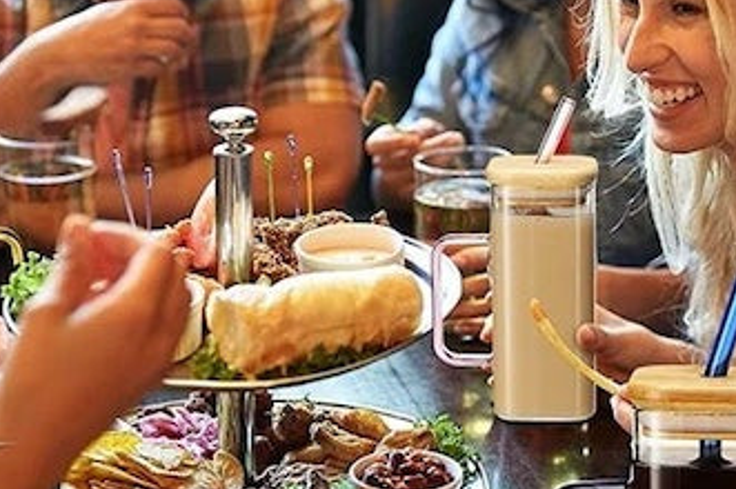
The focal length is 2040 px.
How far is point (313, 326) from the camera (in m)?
1.617
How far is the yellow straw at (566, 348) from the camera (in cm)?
143.0
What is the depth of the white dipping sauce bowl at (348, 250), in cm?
181.2
